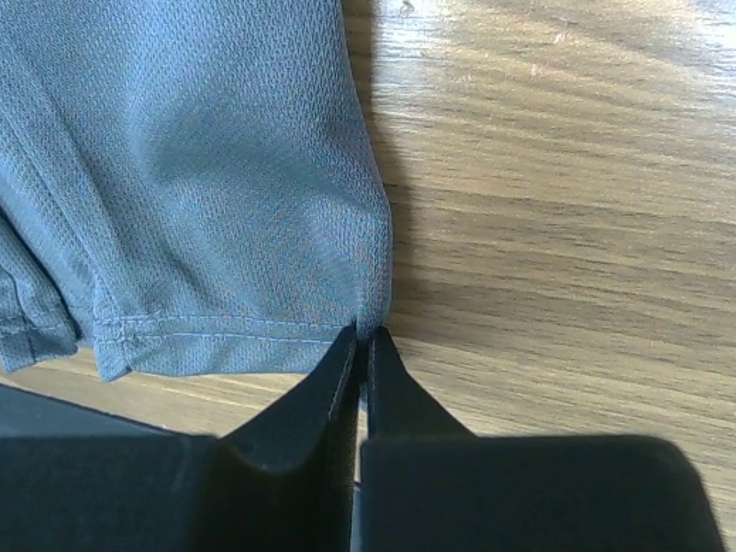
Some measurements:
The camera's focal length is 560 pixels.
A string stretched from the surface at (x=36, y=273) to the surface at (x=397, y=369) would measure 0.130 m.
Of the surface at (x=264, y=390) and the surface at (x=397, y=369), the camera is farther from the surface at (x=264, y=390).
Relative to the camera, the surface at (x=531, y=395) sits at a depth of 0.153 m.
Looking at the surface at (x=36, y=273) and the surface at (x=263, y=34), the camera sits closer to the surface at (x=263, y=34).
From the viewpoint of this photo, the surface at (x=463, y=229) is 0.123 m away.
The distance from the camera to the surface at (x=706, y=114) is 0.091 m.
